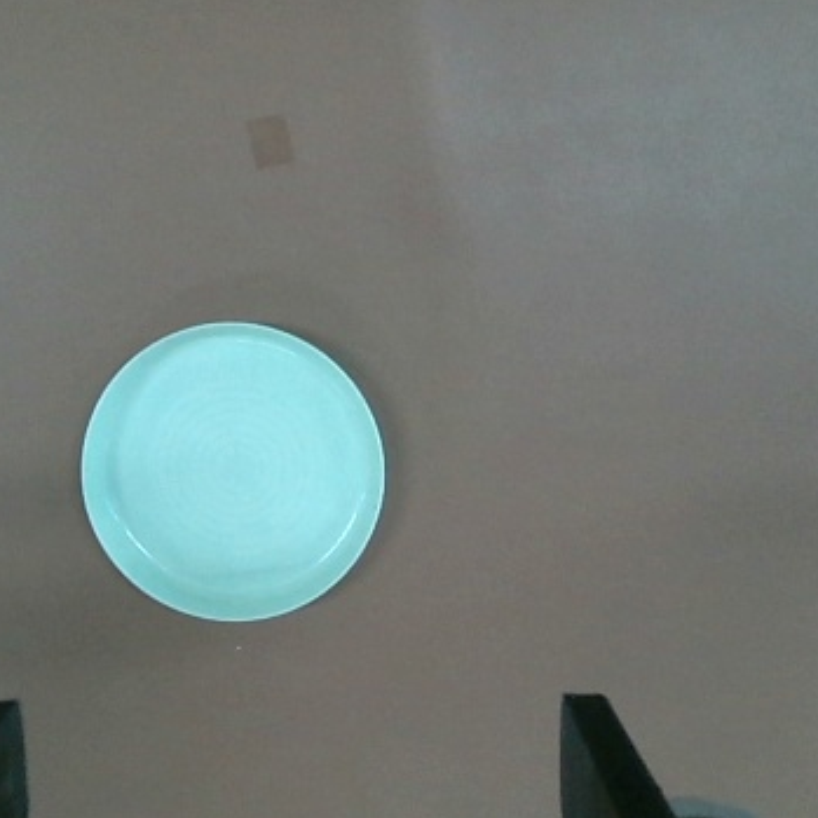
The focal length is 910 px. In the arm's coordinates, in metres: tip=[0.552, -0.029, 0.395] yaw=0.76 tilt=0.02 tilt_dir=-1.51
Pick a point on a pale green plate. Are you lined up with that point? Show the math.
Pale green plate: at (235, 448)
Where the gripper would land: (346, 406)
Error right in the image: about -0.069 m
Error up in the image: about -0.027 m
Image right, in the arm's axes = (cos(yaw), sin(yaw)) = (cos(0.76), sin(0.76)) = (0.725, 0.689)
Image up, in the arm's axes = (-sin(yaw), cos(yaw)) = (-0.689, 0.725)
Move = error right * image right + error up * image up = -0.069 * (0.725, 0.689) + (-0.027) * (-0.689, 0.725) = (-0.031, -0.067) m
New position = tip + move = (0.552, -0.029) + (-0.031, -0.067) = (0.521, -0.096) m
Length of the move = sqrt((-0.031)^2 + (-0.067)^2) = 0.074 m
Lined up (within 0.02 m)? 0.074 >= 0.02, so no
